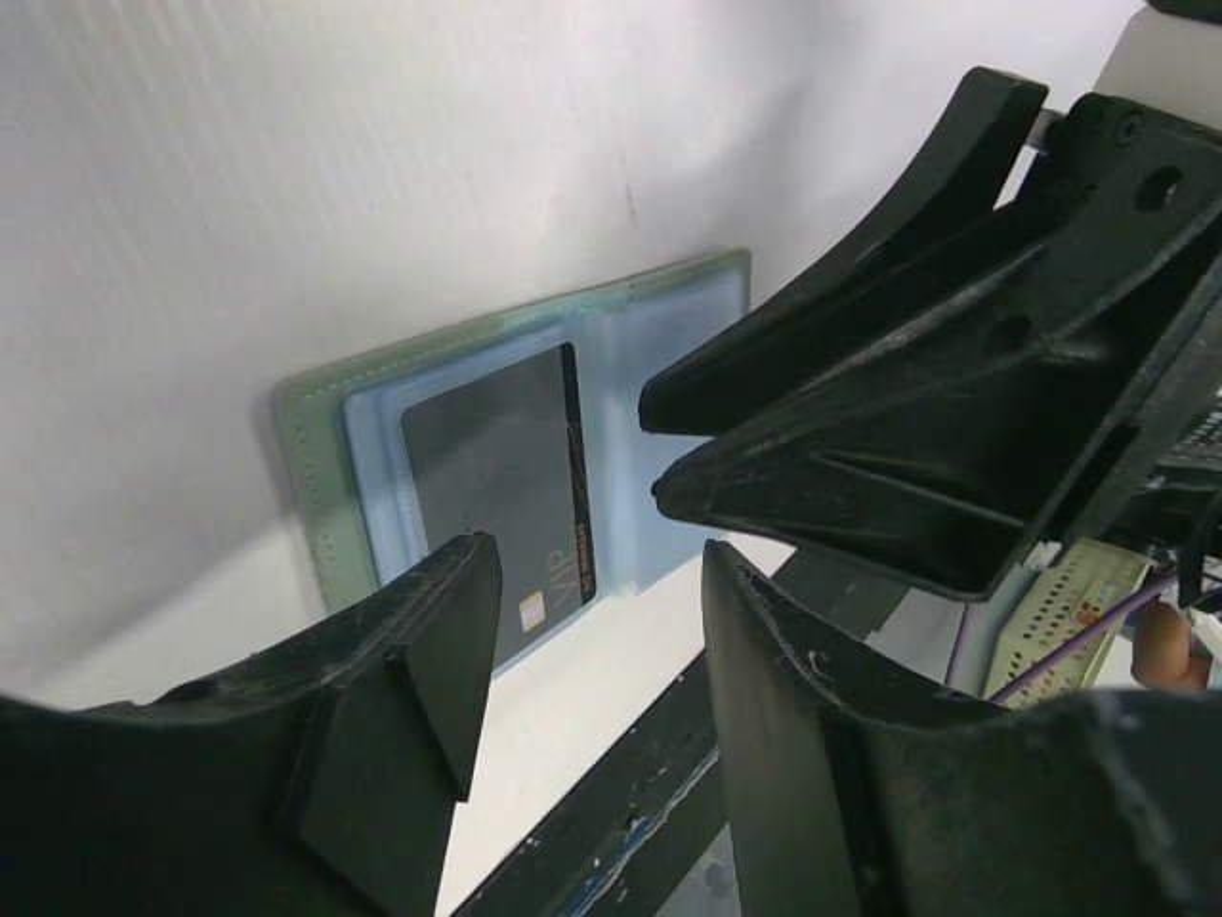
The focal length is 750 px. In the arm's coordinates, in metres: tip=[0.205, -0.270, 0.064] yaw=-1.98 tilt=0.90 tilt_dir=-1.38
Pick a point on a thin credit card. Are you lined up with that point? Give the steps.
Thin credit card: at (493, 444)
Spot straight below the gripper: (452, 471)
Error right in the picture ≈ 0.013 m
Error up in the picture ≈ 0.003 m
Picture right, in the arm's axes = (cos(yaw), sin(yaw)) = (cos(-1.98), sin(-1.98)) = (-0.398, -0.917)
Picture up, in the arm's axes = (-sin(yaw), cos(yaw)) = (0.917, -0.398)
Move = error right · picture right + error up · picture up = 0.013 · (-0.398, -0.917) + 0.003 · (0.917, -0.398) = (-0.002, -0.013) m
New position = tip + move = (0.205, -0.270) + (-0.002, -0.013) = (0.203, -0.283) m
Length of the move = √((-0.002)² + (-0.013)²) = 0.013 m
Lined up (within 0.02 m)? 0.013 < 0.02, so yes
